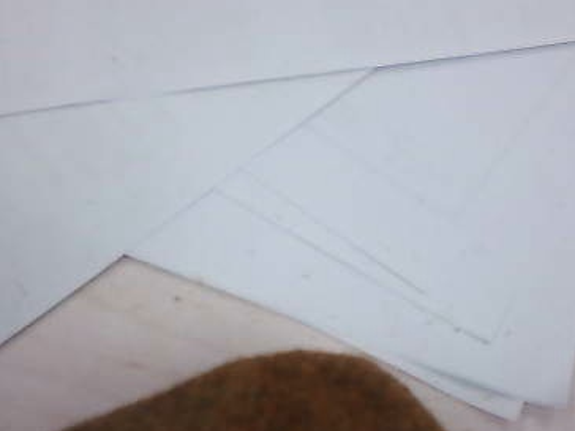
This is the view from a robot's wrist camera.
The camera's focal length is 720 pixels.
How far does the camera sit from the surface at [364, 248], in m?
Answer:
roughly 0.159 metres
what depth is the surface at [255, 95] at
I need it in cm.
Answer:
roughly 17.8 centimetres
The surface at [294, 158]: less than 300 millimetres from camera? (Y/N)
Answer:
Y
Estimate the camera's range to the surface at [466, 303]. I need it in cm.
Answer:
roughly 15.3 centimetres
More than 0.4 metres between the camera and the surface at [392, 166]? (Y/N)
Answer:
N
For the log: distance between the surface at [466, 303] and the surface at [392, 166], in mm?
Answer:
roughly 37 millimetres
